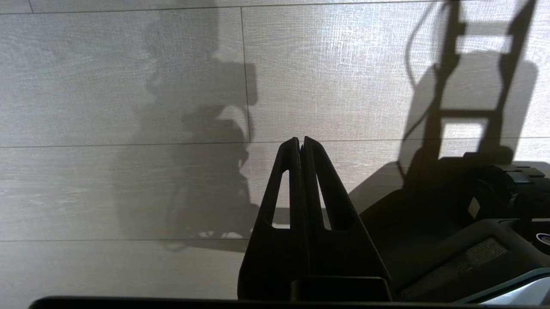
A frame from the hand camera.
distance camera the spot at pixel <10, 172>
(Unit: centimetres) Answer in a sentence.
I'd say 48.7 centimeters.
Quick sanity check: the spot at pixel <197, 34> more than 20 centimeters out from the camera?
Yep.
So how far away from us is the spot at pixel <62, 98> in this picture in centimetres? Answer in a sentence.
The depth is 43.0 centimeters.
Which sits further from the lens, the spot at pixel <71, 228> or the spot at pixel <353, 131>? Answer in a sentence.
My answer is the spot at pixel <71, 228>.
So how far away from us is the spot at pixel <387, 208> in this picture in centimetres? Answer in a sentence.
It's about 49.6 centimeters away.
What's the distance to the spot at pixel <99, 216> from the camera position in centimetres? Tell me briefly.
Estimated at 52.0 centimeters.
